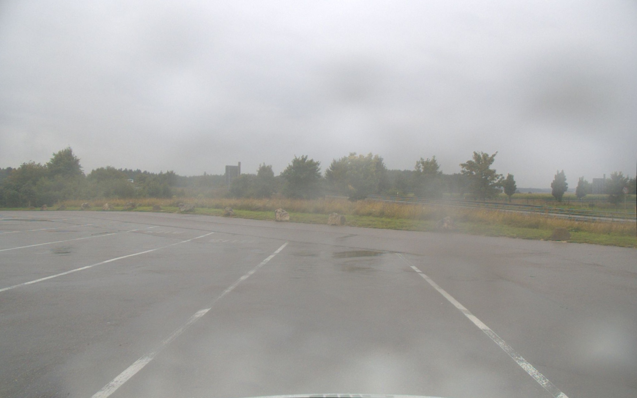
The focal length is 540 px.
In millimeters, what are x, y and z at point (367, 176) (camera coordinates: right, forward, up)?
(5238, 64208, 2155)

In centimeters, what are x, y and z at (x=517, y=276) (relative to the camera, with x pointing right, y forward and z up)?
(392, 1081, -156)

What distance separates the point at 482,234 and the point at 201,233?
11494mm

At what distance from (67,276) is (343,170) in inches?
2118

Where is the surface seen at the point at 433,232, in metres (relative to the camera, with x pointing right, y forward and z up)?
(4.69, 22.89, -1.48)

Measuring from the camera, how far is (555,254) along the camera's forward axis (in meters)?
14.8

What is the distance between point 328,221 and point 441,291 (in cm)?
1903

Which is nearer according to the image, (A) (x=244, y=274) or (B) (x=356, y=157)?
(A) (x=244, y=274)

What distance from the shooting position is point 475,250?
16.1 meters

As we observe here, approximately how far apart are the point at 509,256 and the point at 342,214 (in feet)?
54.6

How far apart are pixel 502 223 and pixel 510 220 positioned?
39cm

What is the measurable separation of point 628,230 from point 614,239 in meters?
2.10

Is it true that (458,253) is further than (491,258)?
Yes

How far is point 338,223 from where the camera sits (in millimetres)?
27020

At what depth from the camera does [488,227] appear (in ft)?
74.5

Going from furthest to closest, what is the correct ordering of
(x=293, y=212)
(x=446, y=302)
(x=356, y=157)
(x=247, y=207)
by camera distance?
(x=356, y=157) > (x=247, y=207) > (x=293, y=212) > (x=446, y=302)

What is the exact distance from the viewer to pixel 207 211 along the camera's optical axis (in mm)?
38196

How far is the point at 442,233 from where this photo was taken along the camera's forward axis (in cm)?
2199

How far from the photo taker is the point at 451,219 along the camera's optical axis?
22.7 m

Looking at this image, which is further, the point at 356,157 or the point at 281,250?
the point at 356,157

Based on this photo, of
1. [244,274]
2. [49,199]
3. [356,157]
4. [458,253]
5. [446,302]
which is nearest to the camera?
[446,302]

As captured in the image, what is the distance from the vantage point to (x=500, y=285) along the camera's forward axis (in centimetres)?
959

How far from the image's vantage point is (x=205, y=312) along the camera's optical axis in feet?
23.3
